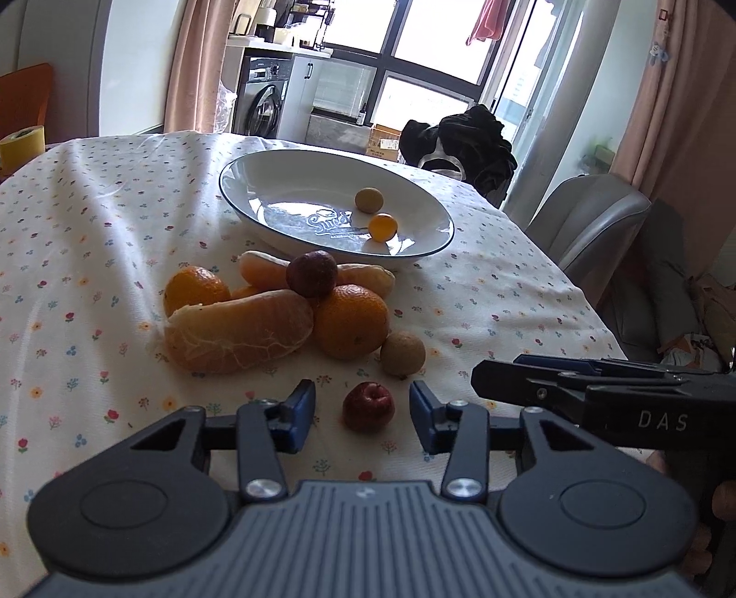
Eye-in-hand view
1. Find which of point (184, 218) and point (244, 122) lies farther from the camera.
Point (244, 122)
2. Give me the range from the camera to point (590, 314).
331 millimetres
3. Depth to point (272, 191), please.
305 millimetres
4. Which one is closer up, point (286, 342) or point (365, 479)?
Point (365, 479)
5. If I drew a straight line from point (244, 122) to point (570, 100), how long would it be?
1489 millimetres
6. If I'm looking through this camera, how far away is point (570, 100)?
933 millimetres
